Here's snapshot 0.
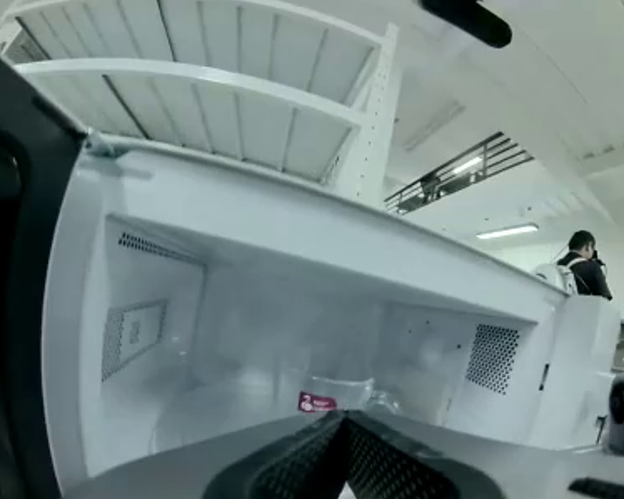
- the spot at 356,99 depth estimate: 107.5 cm
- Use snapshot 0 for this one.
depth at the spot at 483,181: 318.7 cm
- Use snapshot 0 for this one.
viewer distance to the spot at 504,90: 165.7 cm
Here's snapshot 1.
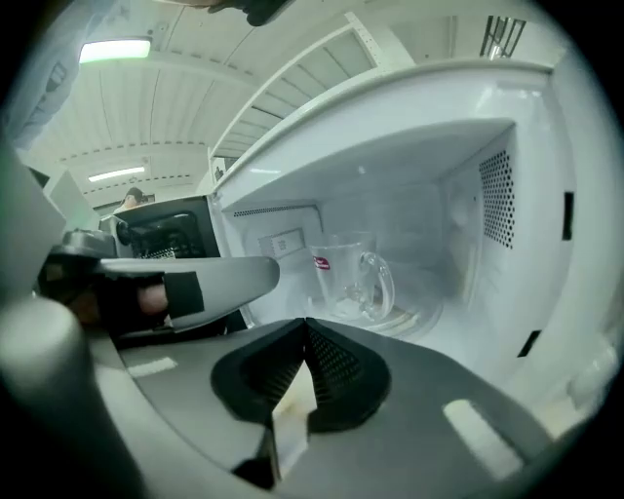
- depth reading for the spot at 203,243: 17.7 cm
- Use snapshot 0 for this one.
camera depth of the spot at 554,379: 13.5 cm
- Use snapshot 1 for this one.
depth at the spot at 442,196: 20.5 cm
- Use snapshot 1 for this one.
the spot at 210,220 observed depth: 18.1 cm
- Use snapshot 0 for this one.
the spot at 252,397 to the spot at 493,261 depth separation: 18.2 cm
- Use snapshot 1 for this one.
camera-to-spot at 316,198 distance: 33.0 cm
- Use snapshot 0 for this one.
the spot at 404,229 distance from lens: 11.9 cm
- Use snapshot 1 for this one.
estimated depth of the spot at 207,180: 384.4 cm
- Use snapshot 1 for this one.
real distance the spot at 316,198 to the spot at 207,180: 515.4 cm
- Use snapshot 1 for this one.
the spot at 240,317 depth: 21.5 cm
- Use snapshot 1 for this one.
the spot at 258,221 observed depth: 24.2 cm
